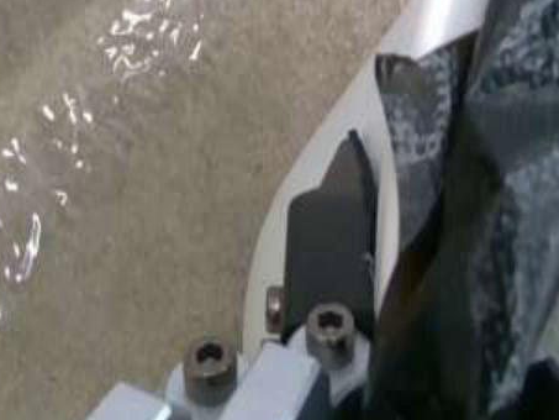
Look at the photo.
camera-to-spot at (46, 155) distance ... 0.34 m
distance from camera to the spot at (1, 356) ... 0.31 m
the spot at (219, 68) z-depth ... 0.39 m
